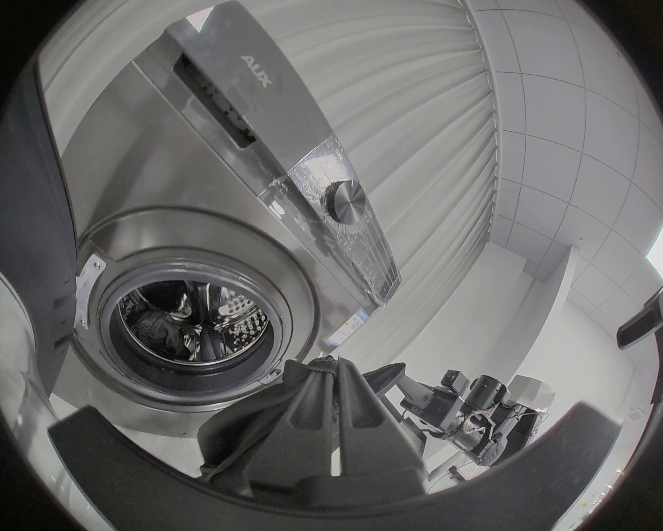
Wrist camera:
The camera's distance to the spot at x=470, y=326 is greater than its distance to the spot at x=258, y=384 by 161cm.
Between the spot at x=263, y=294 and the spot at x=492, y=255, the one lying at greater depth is the spot at x=492, y=255.
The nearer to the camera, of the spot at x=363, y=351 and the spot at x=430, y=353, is the spot at x=363, y=351.
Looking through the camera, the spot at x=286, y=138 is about 16cm away.
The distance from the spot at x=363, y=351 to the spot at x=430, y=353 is 125cm.
